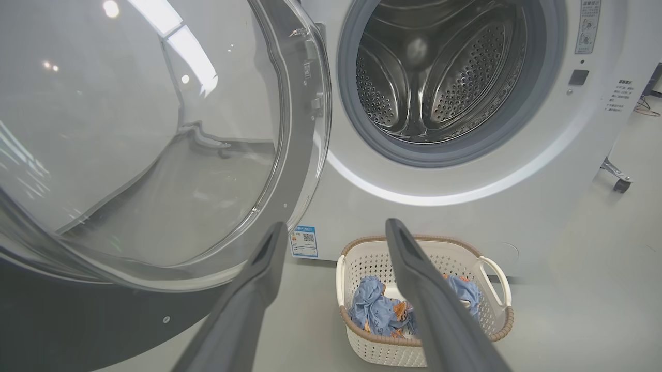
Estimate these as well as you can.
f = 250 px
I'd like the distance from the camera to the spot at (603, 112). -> 36.9 centimetres.
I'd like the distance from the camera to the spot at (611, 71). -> 34.0 centimetres.
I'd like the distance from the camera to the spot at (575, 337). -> 48.0 centimetres.
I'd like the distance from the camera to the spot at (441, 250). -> 54.0 centimetres.
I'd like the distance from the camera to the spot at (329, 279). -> 61.4 centimetres.
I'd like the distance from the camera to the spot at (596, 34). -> 32.7 centimetres.
